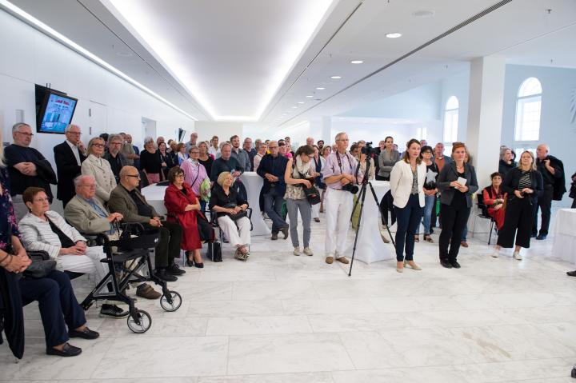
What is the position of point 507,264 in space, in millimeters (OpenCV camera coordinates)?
(2874, 953, 5477)

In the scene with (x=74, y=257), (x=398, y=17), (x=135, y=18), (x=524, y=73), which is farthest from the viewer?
(x=524, y=73)

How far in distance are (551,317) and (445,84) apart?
17.3 m

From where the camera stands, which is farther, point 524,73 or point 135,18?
point 524,73

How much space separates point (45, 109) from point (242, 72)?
4940 millimetres

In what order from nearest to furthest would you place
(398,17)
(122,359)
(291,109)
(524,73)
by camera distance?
(122,359), (398,17), (524,73), (291,109)

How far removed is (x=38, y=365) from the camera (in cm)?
278

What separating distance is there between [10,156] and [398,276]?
456 centimetres

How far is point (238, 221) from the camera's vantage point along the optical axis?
545 centimetres

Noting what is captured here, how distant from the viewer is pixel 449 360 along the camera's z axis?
296 centimetres

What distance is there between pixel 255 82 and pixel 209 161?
17.4ft

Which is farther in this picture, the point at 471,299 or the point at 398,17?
the point at 398,17

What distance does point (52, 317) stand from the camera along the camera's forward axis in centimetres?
283

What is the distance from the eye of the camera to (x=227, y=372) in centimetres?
275

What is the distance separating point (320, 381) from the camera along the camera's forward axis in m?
2.67

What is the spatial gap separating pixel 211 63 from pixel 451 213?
20.8ft

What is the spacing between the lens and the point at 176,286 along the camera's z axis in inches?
174

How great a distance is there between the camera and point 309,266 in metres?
5.18

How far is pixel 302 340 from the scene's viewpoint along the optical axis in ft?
10.5

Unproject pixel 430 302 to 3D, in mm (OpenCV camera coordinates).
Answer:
(1373, 1075, 4047)

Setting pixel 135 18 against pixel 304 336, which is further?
pixel 135 18

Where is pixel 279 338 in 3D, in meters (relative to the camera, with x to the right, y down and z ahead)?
(-0.06, 1.14, 3.24)

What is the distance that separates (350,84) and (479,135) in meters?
4.34
